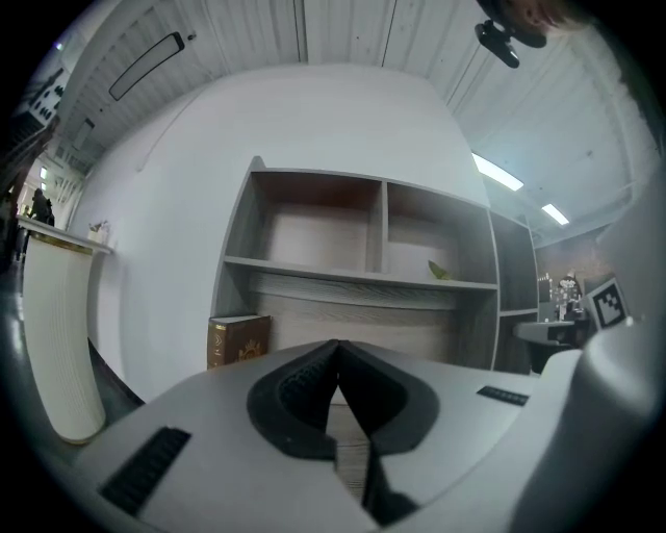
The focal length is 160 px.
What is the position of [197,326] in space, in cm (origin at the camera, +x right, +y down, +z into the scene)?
(-40.8, 18.0, 36.0)

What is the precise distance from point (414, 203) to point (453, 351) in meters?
0.44

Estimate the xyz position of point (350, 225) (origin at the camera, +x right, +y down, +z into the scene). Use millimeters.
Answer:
(42, -112, 427)

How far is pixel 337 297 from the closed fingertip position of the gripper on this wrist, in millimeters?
269

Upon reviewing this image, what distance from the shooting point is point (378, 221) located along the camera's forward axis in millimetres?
320

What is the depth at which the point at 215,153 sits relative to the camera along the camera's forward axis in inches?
18.92

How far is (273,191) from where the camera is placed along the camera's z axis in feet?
1.23

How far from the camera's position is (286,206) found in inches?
16.91

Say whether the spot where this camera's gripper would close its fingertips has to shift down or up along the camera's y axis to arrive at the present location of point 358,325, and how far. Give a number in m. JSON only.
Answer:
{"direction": "down", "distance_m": 0.097}

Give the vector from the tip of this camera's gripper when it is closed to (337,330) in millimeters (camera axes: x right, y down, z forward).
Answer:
(-1, 109, 265)

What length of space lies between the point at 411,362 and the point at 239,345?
0.30 metres

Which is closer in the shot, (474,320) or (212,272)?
(474,320)

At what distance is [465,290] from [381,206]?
306mm

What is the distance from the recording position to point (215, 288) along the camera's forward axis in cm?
25.3

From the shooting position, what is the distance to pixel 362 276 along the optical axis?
0.27m

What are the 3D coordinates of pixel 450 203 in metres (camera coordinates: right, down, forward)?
(0.298, -0.161, 0.338)

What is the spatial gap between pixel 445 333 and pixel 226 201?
2.601 feet

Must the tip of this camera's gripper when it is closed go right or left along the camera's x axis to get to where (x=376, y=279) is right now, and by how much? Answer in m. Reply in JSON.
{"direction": "right", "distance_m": 0.065}

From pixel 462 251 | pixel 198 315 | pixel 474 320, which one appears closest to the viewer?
pixel 474 320

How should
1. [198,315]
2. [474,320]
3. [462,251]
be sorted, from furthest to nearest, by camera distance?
1. [462,251]
2. [198,315]
3. [474,320]

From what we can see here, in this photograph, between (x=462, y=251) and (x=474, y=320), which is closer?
(x=474, y=320)

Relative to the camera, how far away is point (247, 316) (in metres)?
0.31

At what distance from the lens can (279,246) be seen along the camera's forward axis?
41.0 centimetres

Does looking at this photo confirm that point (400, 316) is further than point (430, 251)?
No

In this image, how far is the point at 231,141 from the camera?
0.49 meters

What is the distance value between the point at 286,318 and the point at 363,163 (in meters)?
0.54

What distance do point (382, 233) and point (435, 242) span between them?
0.26 m
